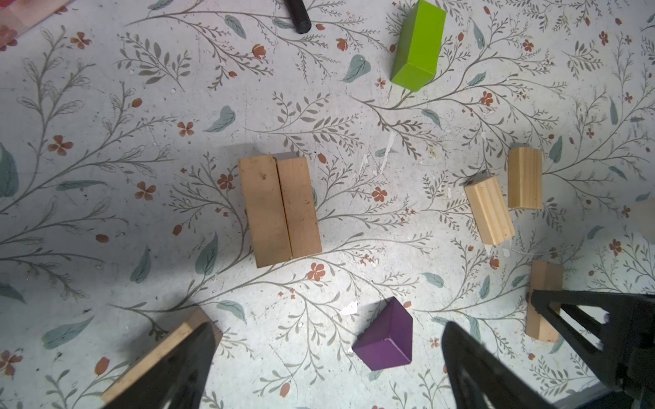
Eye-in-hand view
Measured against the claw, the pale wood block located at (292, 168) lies left.
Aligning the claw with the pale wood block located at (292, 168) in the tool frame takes 1 inch left and 1 inch up.
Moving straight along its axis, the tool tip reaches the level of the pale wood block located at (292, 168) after 5 inches.
